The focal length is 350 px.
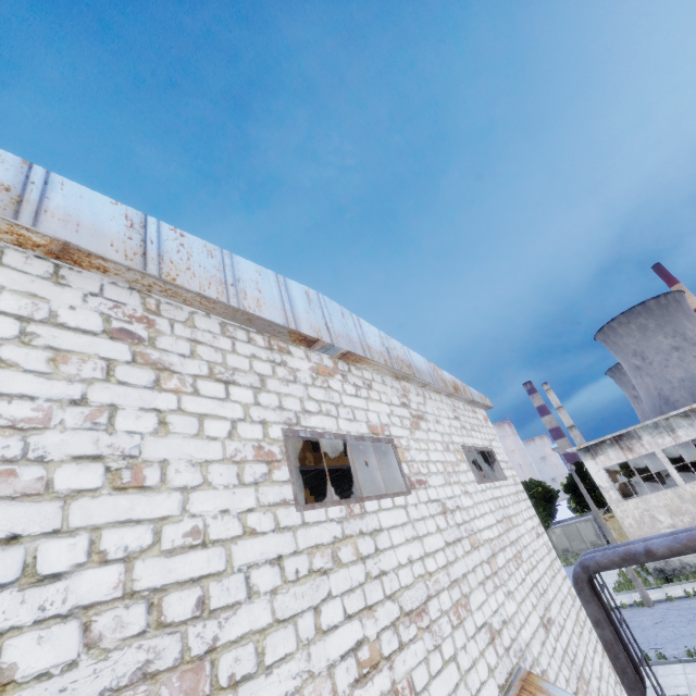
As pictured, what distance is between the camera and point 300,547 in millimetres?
3877

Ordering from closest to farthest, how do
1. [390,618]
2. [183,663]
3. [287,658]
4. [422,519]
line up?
1. [183,663]
2. [287,658]
3. [390,618]
4. [422,519]

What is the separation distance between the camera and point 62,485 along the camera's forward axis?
8.45ft

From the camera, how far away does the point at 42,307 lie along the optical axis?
3.11m

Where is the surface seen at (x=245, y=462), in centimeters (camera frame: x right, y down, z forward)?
(-115, 128, 389)

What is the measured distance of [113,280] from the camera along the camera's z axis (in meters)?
3.80

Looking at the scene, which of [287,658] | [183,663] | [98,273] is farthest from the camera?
[98,273]

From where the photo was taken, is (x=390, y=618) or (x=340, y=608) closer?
(x=340, y=608)

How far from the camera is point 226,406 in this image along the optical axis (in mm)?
4098

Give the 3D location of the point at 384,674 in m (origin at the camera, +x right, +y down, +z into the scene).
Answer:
(0.40, 3.62, 3.86)

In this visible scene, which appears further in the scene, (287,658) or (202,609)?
(287,658)

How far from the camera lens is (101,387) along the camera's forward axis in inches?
123

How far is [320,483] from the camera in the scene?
1672 cm

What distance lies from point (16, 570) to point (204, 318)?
9.78 feet

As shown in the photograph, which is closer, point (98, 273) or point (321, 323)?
point (98, 273)

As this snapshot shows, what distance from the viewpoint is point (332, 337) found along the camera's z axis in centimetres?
632

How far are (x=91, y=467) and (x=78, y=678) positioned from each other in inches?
51.6

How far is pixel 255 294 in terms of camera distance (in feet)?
17.0

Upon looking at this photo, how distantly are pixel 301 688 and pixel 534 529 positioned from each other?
9928 mm

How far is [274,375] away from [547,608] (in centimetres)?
879

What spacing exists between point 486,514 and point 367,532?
487 centimetres

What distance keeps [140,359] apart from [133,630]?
7.43 ft

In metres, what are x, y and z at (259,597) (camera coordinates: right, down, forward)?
(-0.83, 2.33, 3.25)
